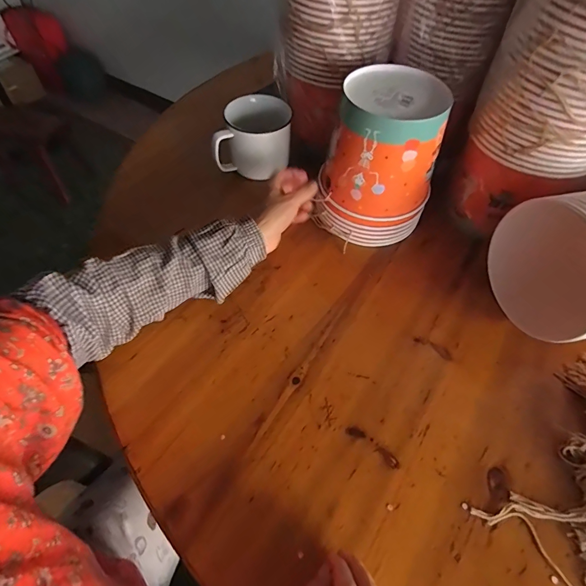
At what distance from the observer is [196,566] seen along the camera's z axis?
0.316 m

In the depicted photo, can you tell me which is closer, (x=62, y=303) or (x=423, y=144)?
(x=62, y=303)

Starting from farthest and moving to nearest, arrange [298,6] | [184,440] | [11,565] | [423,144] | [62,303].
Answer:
1. [298,6]
2. [423,144]
3. [184,440]
4. [62,303]
5. [11,565]

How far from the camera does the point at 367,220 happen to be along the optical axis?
19.77 inches

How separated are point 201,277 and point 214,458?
19.6 centimetres

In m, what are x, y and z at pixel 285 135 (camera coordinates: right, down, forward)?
(-0.012, -0.244, 0.563)

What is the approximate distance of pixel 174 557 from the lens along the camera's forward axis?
52.3 centimetres

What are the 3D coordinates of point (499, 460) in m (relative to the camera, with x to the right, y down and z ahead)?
(0.218, 0.177, 0.383)

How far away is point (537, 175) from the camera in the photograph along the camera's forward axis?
44.6 cm

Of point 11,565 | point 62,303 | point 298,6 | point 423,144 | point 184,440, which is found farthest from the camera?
point 298,6

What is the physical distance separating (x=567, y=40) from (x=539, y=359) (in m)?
0.341

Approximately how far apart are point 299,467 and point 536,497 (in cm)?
23.7

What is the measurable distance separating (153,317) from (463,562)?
38.9cm

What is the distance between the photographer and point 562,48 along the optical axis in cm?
34.6

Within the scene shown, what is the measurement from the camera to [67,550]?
0.289 m

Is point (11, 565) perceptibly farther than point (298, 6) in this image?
No

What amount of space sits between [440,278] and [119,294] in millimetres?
419

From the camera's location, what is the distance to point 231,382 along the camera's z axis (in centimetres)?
42.1

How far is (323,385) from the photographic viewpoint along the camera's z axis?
42.0cm

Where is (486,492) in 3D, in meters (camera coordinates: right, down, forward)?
(0.193, 0.200, 0.363)

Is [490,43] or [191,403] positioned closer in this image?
[191,403]

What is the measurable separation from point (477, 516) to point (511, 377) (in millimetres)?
165

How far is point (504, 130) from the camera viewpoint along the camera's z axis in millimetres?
428
